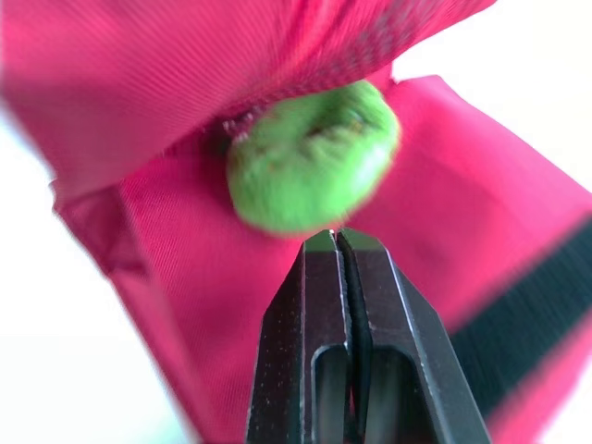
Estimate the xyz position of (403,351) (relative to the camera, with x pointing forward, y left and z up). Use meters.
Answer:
(0.056, -0.016, -0.020)

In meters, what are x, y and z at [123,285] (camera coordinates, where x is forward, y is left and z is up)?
(0.126, 0.062, -0.023)

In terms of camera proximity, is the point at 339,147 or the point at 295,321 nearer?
the point at 295,321

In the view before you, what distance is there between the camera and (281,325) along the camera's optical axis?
63 mm

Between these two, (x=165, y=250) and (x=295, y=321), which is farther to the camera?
(x=165, y=250)

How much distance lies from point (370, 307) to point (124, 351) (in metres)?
0.10

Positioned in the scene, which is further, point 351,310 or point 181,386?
point 181,386

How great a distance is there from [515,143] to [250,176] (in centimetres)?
11.9

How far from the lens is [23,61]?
7.6 centimetres

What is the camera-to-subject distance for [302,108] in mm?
122

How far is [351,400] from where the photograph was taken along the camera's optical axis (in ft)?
0.21

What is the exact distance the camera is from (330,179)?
0.359ft

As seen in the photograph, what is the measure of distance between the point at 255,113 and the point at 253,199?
0.03 meters

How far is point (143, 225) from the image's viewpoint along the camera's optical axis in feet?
0.40

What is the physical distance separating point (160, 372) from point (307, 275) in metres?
0.08

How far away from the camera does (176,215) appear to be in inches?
4.87

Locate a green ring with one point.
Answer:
(310, 170)

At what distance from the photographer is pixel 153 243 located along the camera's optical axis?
121 mm
